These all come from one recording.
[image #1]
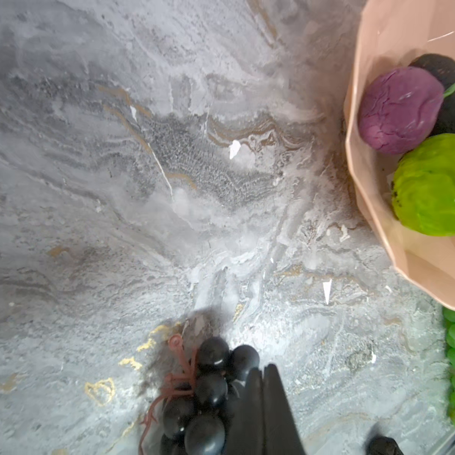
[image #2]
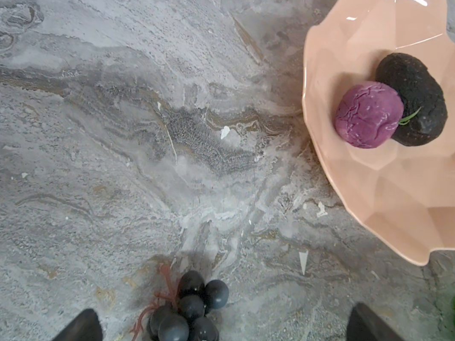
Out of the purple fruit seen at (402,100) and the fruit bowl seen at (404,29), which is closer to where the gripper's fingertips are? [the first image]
The purple fruit
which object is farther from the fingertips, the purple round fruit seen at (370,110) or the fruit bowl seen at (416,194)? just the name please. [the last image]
The fruit bowl
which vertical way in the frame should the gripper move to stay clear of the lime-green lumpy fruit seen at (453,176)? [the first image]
Down
